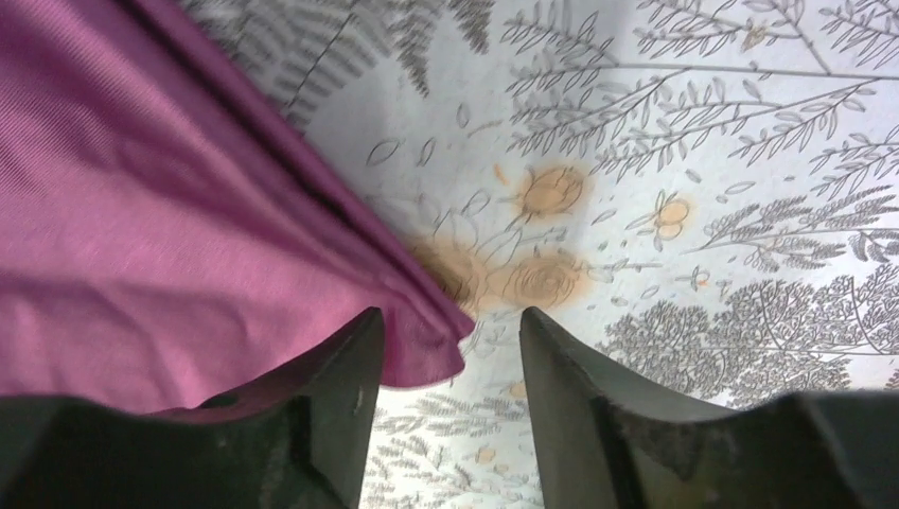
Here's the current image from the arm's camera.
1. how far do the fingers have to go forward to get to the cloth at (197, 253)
around 1.6 cm
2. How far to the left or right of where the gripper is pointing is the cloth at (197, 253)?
left 8.3 cm
